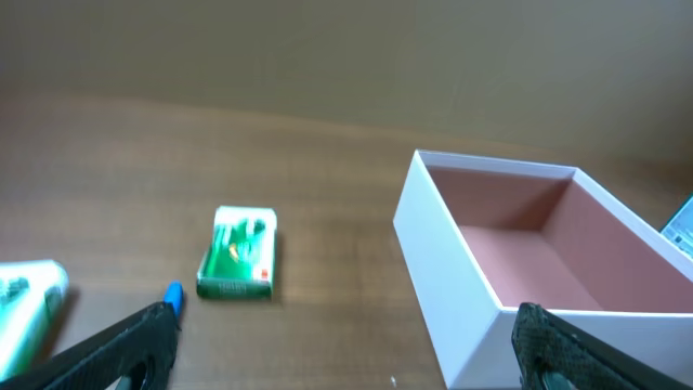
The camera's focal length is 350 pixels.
gripper advance needed to reach the green packet @ column 236, row 267: 0.15 metres
the box @ column 518, row 234 horizontal side vs hand: right
gripper lateral delta to the green packet @ column 236, row 267: left by 0.09 metres
the box @ column 518, row 234 forward separation from the gripper tips along the gripper's axis: 0.29 metres
